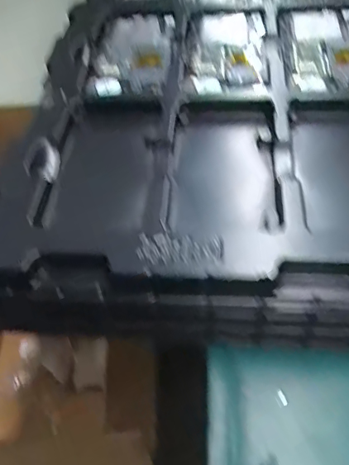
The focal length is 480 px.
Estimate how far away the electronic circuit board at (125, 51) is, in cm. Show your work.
Opposite edges: (91, 54), (171, 54)
True size: about 6.6 cm
Size in pixels = 171 - 91 = 80 px
Distance from the camera = focal length * true size / size in pixels = 480 * 6.6 / 80 = 39.6 cm
